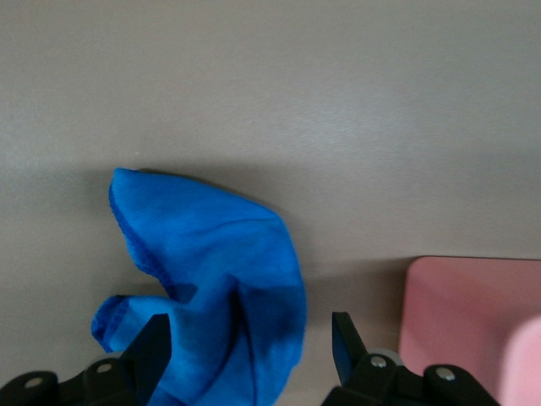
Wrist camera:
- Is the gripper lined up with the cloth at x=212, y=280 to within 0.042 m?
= Yes.
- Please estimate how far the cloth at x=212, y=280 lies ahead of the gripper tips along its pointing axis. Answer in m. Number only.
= 0.012
